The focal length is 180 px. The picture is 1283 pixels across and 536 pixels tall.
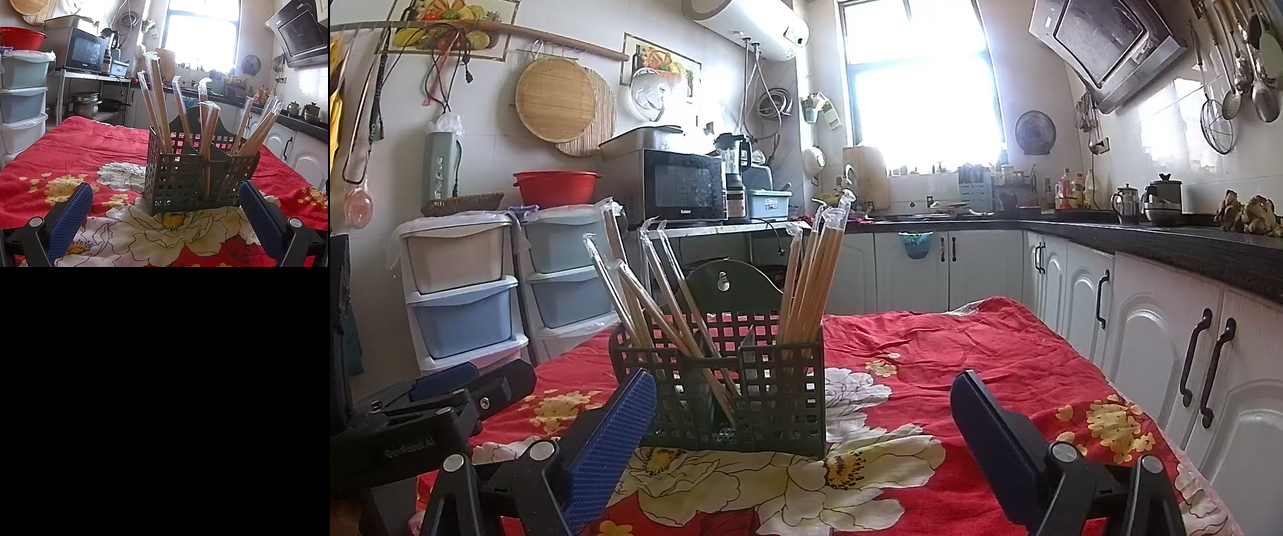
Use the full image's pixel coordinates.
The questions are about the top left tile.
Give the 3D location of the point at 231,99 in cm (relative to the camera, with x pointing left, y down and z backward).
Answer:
(-83.9, -42.9, -213.1)

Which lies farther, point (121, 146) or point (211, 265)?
point (121, 146)

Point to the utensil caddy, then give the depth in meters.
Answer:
[200,175], 0.249 meters

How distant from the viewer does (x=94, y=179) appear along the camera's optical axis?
30.3cm

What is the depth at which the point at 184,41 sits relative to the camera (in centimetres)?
239.2

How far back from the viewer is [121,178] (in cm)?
32.2

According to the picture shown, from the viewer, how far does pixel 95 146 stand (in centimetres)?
44.9

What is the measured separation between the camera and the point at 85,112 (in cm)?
127.3

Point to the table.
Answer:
(3,204)

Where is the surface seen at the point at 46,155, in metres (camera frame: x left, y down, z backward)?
(0.261, 0.049, -0.337)

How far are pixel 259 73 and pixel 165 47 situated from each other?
1.399 m

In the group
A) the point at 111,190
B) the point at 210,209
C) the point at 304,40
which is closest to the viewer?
the point at 210,209

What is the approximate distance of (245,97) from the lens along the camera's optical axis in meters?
2.196

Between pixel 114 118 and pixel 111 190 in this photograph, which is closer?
pixel 111 190

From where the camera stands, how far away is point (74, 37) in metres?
0.867

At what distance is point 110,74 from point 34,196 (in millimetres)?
1551

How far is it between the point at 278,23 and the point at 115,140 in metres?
1.906

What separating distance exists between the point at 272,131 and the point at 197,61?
69.36 inches

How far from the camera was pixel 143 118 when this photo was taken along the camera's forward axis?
2.068m
